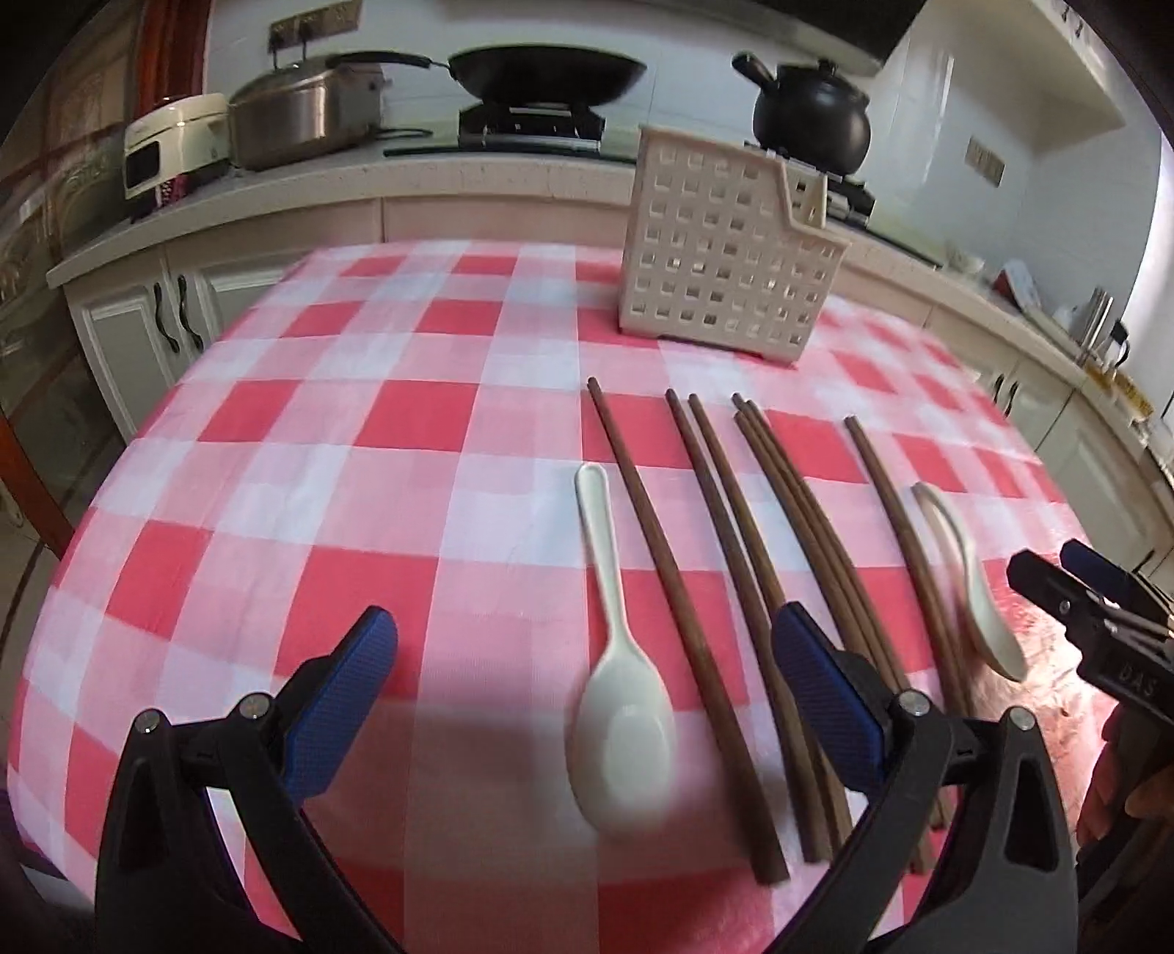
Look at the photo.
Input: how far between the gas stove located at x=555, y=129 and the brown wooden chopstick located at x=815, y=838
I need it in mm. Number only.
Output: 753
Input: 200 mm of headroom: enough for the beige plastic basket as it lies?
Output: Yes.
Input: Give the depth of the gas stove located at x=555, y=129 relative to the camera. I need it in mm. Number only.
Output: 504
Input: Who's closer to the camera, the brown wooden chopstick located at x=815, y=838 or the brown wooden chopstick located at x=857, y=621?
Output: brown wooden chopstick located at x=815, y=838
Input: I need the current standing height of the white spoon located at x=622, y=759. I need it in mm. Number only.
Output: 20
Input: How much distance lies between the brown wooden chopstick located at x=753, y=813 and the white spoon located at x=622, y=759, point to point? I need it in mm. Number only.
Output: 52
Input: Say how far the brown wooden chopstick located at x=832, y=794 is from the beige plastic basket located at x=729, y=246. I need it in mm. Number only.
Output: 294
